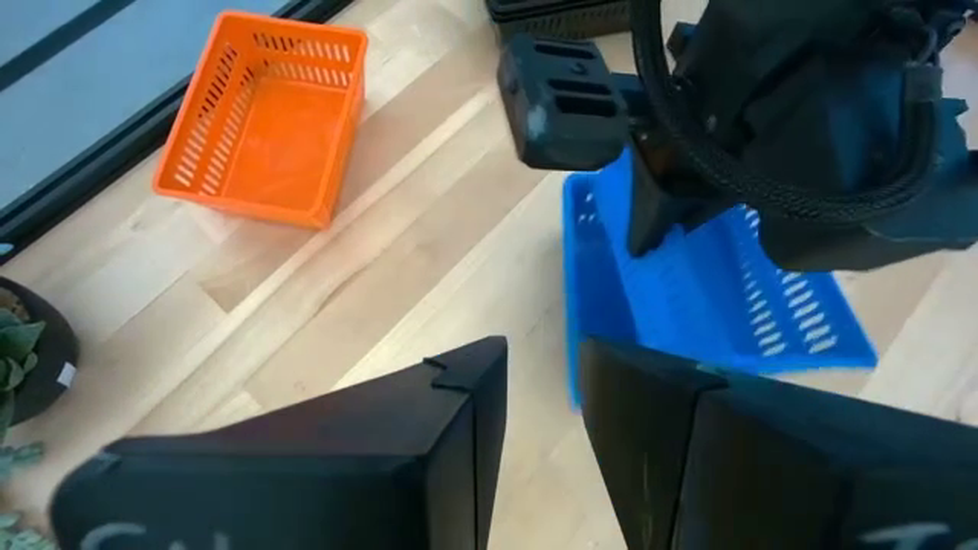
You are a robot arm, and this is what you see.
Is the orange basket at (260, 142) higher or lower than the gripper's aim point in the wrist camera, and by what distance? I need it in m. Positive means up. Answer: 0.024
Report the distance the orange basket lies ahead of the fingertips along the gripper's heading. I need it in m. Answer: 0.314
